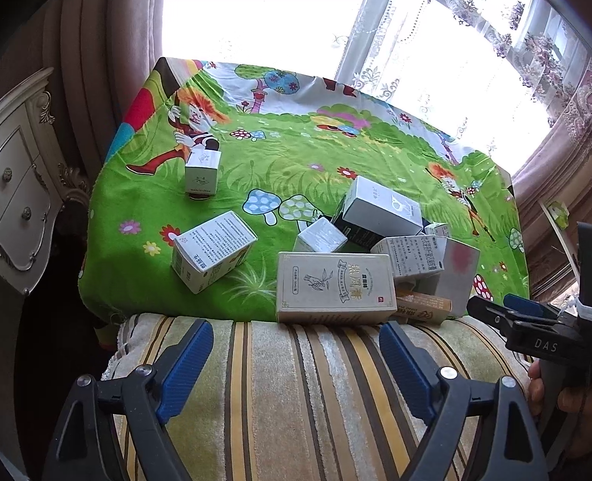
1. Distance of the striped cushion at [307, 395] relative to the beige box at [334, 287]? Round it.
Approximately 9 cm.
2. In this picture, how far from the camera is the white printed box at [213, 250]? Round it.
Approximately 18 cm.
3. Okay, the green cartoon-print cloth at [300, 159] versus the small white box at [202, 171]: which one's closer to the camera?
The small white box.
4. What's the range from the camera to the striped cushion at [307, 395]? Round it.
Approximately 12 cm.
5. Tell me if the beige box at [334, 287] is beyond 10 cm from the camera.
Yes.
